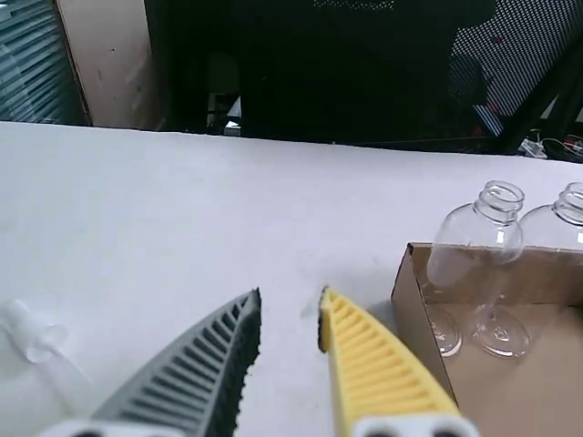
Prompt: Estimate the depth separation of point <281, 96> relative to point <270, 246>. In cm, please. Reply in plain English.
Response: The depth of point <281, 96> minus the depth of point <270, 246> comes out to 27.4 centimeters.

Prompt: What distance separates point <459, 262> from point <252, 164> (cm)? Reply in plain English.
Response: Going straight from point <459, 262> to point <252, 164> covers 24.7 centimeters.

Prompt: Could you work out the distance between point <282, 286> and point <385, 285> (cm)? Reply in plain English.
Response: Measured in 3D, the distance from point <282, 286> to point <385, 285> is 7.6 centimeters.

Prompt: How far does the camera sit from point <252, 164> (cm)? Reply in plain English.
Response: Point <252, 164> lies at roughly 42.1 centimeters from the camera.

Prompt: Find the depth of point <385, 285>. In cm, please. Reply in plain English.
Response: The distance between the camera and point <385, 285> comes out to 30.3 centimeters.

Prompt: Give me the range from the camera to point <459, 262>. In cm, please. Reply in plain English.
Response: The photo places point <459, 262> at a depth of 22.8 centimeters.

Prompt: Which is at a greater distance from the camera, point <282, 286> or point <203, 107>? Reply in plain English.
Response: In this photo, of point <282, 286> and point <203, 107>, the more distant one is point <203, 107>.

